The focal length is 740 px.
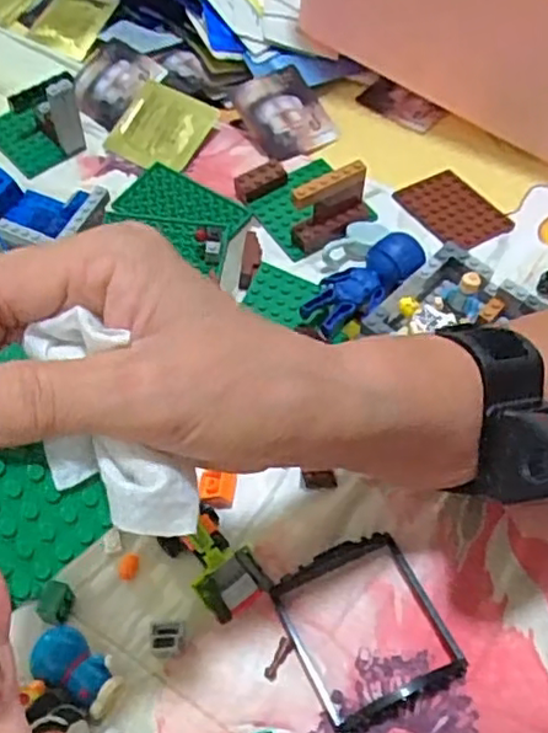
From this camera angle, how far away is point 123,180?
0.492 meters

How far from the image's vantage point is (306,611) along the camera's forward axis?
33.2 centimetres

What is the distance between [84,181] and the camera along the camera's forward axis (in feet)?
1.630

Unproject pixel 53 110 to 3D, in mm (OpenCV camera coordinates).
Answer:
(-146, -168, 490)

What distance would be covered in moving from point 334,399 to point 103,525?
82 mm

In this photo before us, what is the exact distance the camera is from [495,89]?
1.614 ft

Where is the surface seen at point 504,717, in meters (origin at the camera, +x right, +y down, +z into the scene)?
(0.098, 0.149, 0.308)

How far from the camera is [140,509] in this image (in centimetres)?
21.3

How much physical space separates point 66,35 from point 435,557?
1.611ft

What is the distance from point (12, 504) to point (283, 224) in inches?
11.76

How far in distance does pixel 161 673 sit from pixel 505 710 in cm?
14.9

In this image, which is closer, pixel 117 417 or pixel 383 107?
pixel 117 417

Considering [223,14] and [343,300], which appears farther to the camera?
[223,14]

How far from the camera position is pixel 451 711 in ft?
1.012

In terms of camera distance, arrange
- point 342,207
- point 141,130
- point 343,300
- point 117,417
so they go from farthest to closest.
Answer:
point 141,130 → point 342,207 → point 343,300 → point 117,417

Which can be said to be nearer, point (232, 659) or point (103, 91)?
point (232, 659)

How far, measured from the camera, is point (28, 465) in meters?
0.216

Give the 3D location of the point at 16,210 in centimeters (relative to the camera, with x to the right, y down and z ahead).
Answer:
(-16.5, -9.9, 47.2)

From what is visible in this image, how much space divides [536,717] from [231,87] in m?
0.432

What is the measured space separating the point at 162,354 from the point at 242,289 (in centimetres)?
23.9

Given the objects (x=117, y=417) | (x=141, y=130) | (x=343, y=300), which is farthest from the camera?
(x=141, y=130)

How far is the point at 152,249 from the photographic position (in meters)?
0.226

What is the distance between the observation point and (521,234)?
462mm
